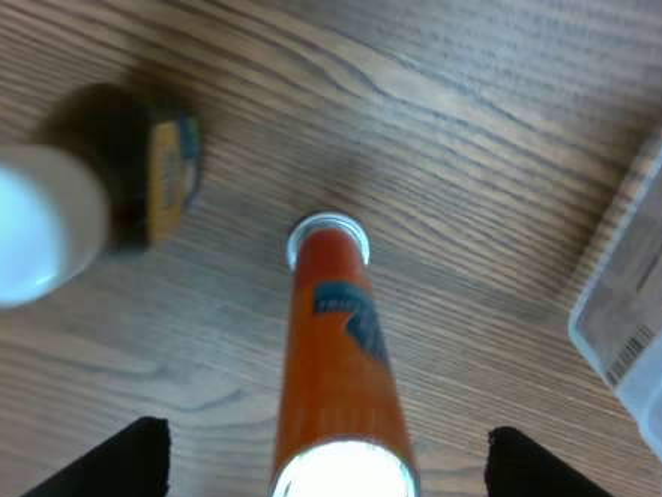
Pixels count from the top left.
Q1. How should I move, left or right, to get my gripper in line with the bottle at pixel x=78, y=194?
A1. left

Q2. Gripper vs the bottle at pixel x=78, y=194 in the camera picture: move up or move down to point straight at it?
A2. up

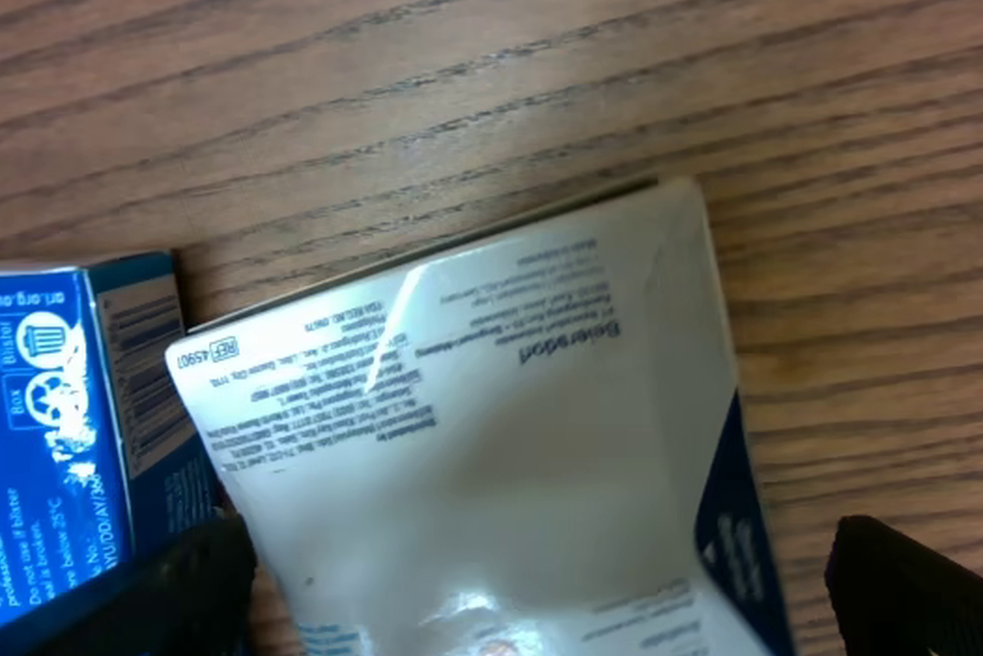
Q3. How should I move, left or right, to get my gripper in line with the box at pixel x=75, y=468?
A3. left

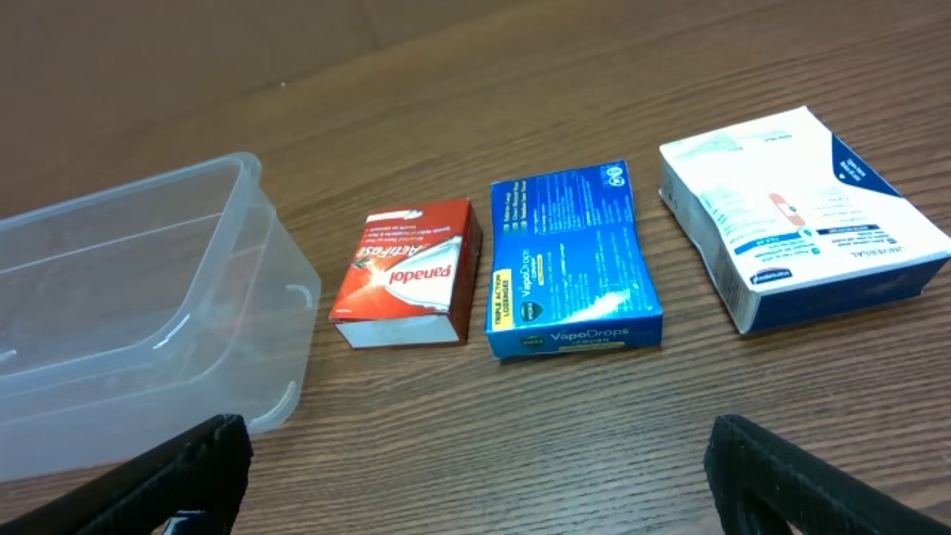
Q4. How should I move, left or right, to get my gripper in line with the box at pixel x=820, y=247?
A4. right

